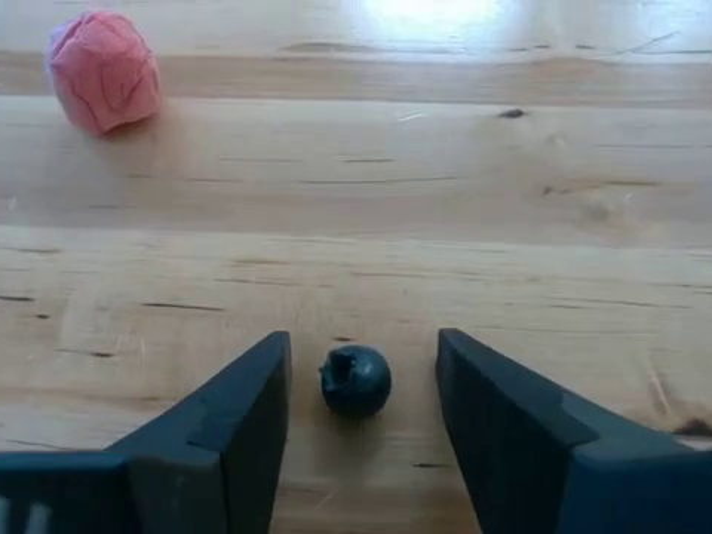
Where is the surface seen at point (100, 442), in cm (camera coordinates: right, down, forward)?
(-5.7, 3.9, 10.2)

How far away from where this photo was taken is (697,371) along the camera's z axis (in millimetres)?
112

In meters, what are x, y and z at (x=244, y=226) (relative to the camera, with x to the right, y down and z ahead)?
(-0.029, -0.011, 0.124)

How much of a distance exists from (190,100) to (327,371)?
0.092m

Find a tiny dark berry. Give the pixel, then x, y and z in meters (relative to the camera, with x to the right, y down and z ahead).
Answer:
[356,380], at (0.000, 0.023, 0.097)

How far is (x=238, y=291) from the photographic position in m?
0.117

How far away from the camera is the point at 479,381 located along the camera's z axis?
0.275 feet

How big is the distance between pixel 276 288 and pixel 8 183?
0.084 meters

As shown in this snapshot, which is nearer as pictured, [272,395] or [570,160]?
[272,395]

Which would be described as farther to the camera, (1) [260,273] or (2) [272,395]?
(1) [260,273]

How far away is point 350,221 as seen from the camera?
0.409 ft

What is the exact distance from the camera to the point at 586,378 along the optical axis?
0.111 metres

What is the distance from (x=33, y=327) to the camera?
0.367ft

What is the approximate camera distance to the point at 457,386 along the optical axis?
9.4 cm

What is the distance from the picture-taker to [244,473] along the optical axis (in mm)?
67

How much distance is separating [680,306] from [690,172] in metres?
0.039

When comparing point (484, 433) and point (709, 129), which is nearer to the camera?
point (484, 433)

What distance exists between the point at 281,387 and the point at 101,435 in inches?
1.84
